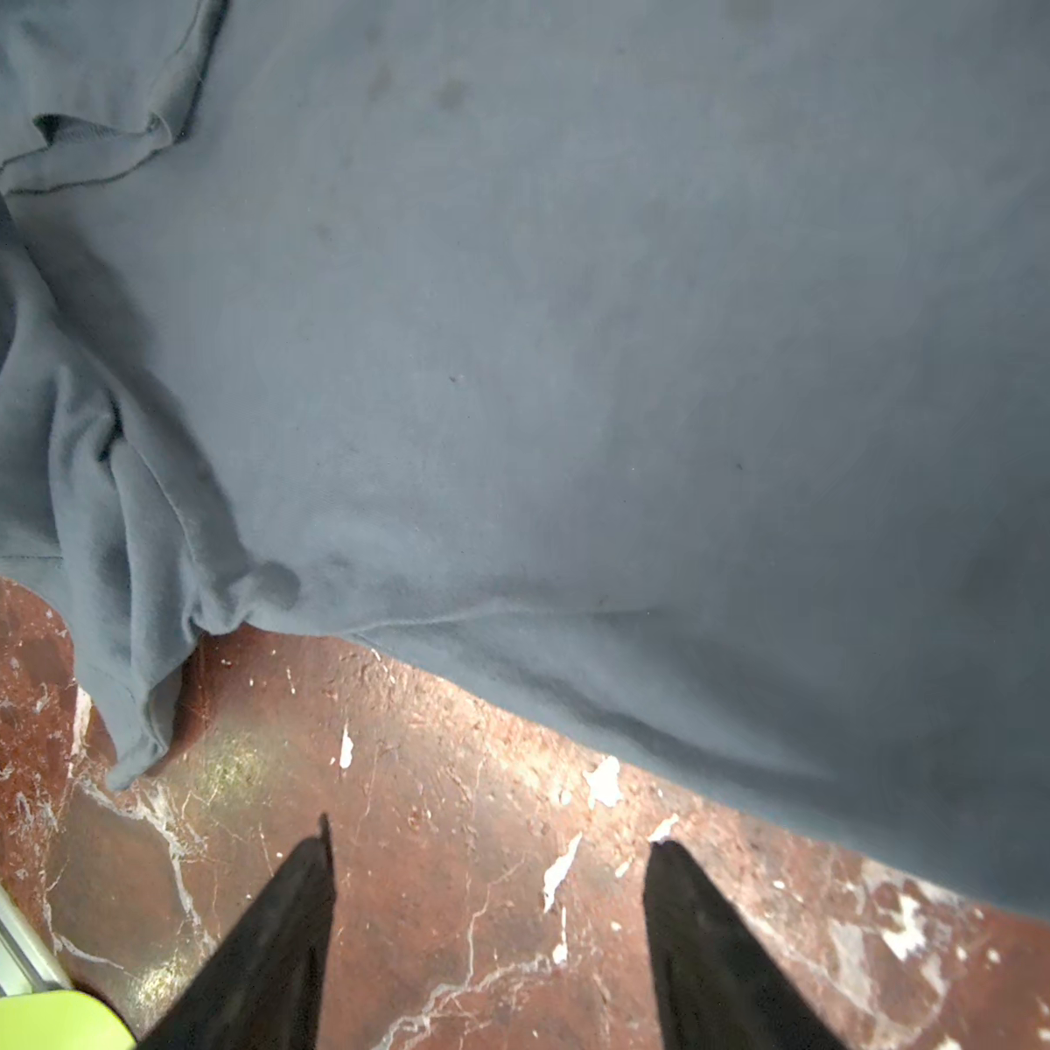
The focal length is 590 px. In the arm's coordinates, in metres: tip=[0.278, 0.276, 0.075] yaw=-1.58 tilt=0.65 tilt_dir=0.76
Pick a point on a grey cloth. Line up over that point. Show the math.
Grey cloth: pixel (751, 369)
Spot straight below the gripper: (592, 736)
Error right in the picture ≈ 0.036 m
Error up in the picture ≈ 0.082 m
Picture right, in the arm's axes = (cos(yaw), sin(yaw)) = (cos(-1.58), sin(-1.58)) = (-0.009, -1.000)
Picture up, in the arm's axes = (-sin(yaw), cos(yaw)) = (1.000, -0.009)
Move = error right × picture right + error up × picture up = 0.036 × (-0.009, -1.000) + 0.082 × (1.000, -0.009) = (0.082, -0.037) m
Target = tip + move = (0.278, 0.276) + (0.082, -0.037) = (0.360, 0.239) m
Length of the move = √(0.082² + (-0.037)²) = 0.090 m
Lined up before the move (within 0.02 m)? 0.090 ≥ 0.02, so no
